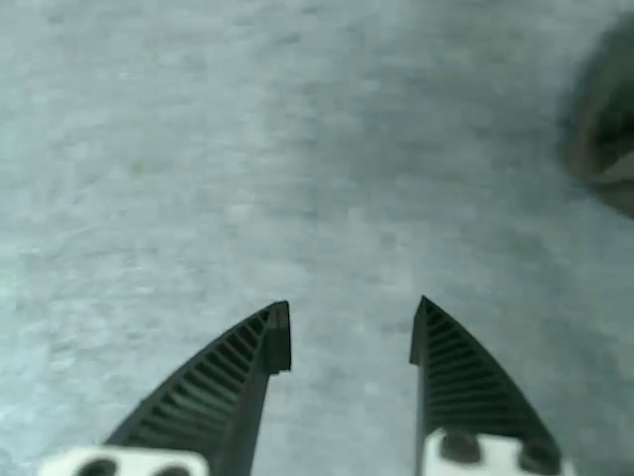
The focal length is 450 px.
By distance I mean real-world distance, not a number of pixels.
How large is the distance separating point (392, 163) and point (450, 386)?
9.5cm

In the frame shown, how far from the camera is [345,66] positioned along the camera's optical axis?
161mm

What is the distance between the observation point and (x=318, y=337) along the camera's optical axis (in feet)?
0.613

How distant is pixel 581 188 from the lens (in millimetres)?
167

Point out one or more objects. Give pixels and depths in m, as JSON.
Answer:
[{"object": "shirt", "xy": [604, 130], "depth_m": 0.153}]

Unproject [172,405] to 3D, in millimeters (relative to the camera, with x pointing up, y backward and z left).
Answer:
(-34, -91, 27)

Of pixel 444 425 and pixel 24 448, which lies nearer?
pixel 444 425

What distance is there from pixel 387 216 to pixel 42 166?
136 millimetres

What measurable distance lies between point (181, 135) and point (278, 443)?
0.453ft

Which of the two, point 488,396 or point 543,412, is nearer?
point 488,396

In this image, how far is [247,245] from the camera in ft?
0.589

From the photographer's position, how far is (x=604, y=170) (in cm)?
15.6

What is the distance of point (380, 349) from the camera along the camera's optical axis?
0.616 ft

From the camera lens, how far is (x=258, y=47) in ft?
0.530

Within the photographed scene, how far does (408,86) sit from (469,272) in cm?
7.5

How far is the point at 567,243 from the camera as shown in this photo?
0.567 ft

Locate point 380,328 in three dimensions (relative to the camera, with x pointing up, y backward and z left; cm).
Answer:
(-3.9, -18.6, -3.0)
